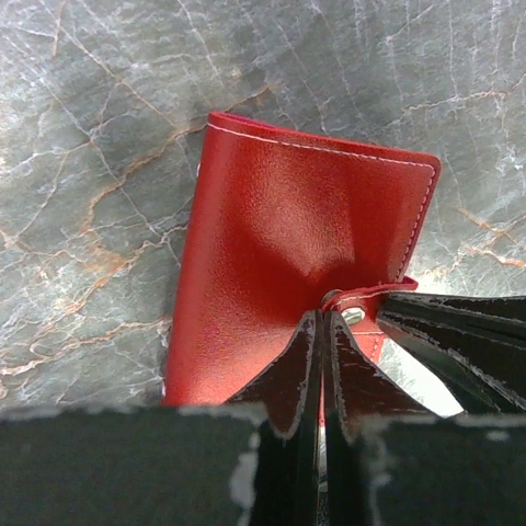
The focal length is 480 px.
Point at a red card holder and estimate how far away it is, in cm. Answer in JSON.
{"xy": [307, 214], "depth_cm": 13.8}
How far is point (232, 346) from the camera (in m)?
0.151
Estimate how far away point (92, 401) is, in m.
0.153
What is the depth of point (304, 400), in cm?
8.2
